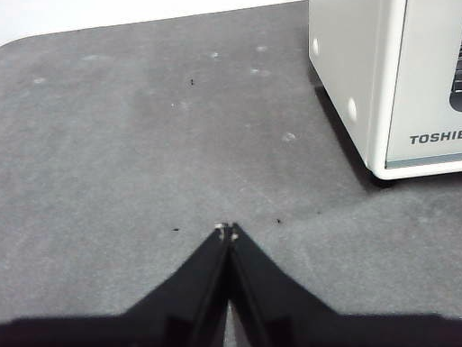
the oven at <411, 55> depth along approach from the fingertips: 11.5cm
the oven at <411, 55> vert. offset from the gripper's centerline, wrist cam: 4.4cm up
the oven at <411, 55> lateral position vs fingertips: 9.5cm to the right
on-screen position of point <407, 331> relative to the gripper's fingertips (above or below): below
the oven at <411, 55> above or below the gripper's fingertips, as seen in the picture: above
